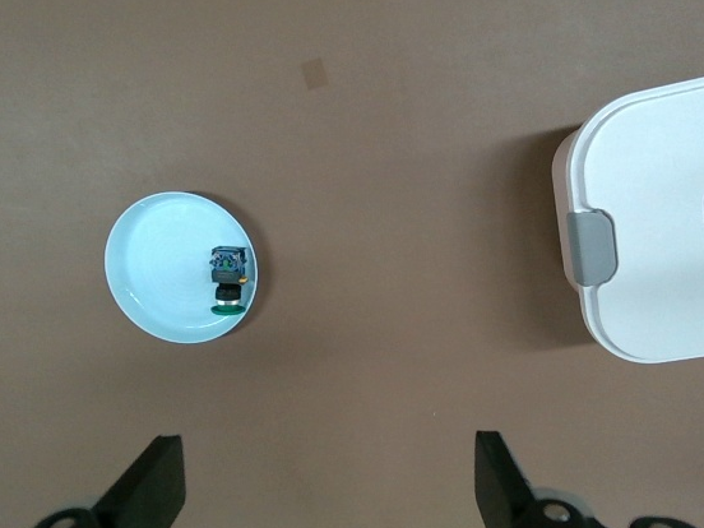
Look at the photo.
camera range to the surface at (x=255, y=66):
549 millimeters.
d(the surface at (x=255, y=66), the surface at (x=637, y=188)):
406 millimeters.
point-to-point distance the surface at (x=373, y=96)–the surface at (x=691, y=211):
329 millimeters.
distance the surface at (x=352, y=68) to the surface at (x=301, y=17):
77 millimeters.
the surface at (x=63, y=486) distance from viewpoint:
696 millimeters.
the surface at (x=691, y=211) observed depth:
398 millimeters.
depth of the surface at (x=373, y=96):
545 millimeters.
distance from camera to the surface at (x=637, y=188):
397 millimeters.
